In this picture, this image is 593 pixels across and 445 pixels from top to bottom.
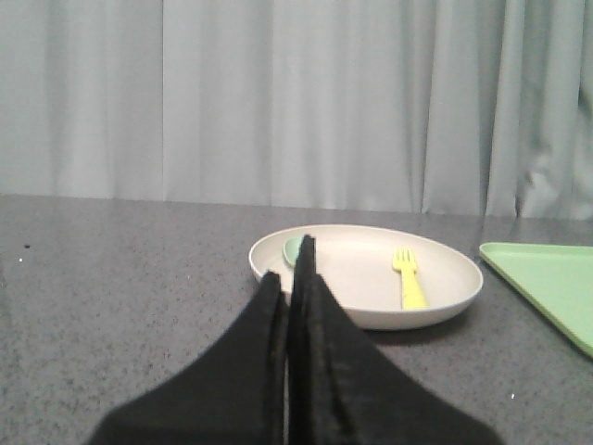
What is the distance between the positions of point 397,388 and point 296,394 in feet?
0.11

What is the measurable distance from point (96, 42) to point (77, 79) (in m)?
0.07

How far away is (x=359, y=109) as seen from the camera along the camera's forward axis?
0.75 meters

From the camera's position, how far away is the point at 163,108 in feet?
2.44

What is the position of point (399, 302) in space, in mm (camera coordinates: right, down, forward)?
(96, 95, 428)

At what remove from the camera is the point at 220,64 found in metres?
0.73

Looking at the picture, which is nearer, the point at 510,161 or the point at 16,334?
the point at 16,334

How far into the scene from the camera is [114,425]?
54mm

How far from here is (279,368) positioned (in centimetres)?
8.7

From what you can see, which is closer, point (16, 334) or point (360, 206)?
point (16, 334)

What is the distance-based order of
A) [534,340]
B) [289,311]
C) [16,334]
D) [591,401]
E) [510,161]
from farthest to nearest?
[510,161], [534,340], [16,334], [591,401], [289,311]

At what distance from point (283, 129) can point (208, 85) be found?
0.452 feet

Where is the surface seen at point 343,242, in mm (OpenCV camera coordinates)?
(56, 49, 553)

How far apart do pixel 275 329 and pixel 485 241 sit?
61.2cm

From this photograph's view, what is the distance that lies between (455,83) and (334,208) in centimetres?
28.2

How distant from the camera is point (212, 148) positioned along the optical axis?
75.8cm

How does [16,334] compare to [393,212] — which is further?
[393,212]

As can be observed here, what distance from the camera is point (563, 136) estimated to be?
0.76 m

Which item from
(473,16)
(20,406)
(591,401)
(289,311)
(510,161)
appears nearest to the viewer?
(289,311)

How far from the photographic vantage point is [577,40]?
731 millimetres

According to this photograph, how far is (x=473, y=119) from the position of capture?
75.3 centimetres

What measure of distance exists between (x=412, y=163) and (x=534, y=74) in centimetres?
24.1

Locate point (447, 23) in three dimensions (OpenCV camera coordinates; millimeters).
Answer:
(234, -278, 715)
